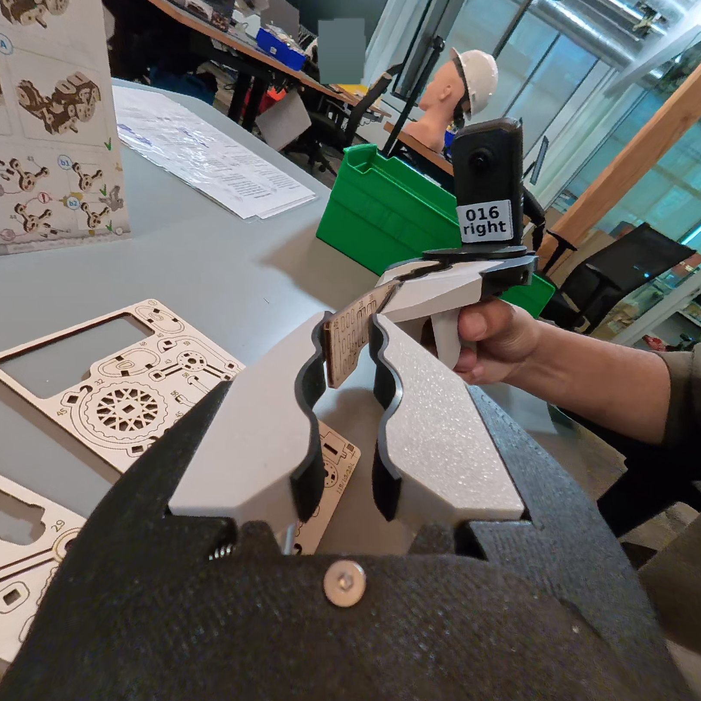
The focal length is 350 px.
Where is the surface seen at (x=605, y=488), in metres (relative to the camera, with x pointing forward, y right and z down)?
(0.982, 0.714, 0.383)

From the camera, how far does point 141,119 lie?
41.9 cm

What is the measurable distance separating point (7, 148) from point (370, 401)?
0.253 metres

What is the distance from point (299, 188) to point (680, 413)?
52.6 centimetres

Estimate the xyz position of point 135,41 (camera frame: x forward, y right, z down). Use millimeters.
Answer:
(1798, -1127, -1622)

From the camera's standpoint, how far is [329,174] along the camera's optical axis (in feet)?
12.047

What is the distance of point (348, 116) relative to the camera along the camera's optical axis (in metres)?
3.098

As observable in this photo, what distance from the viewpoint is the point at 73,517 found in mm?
128

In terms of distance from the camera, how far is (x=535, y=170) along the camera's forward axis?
8.518 feet

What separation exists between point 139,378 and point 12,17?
0.184m

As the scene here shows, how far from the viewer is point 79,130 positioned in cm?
20.5

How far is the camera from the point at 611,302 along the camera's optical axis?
1.902 meters

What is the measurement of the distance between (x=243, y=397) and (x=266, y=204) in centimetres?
39.3

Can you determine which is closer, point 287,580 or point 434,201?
point 287,580

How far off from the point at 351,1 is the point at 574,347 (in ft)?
21.032

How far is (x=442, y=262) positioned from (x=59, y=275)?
0.770 feet

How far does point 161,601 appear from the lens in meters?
0.049

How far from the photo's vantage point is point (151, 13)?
1724 mm

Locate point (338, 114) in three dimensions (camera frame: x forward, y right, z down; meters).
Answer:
(3.014, -0.106, -2.072)
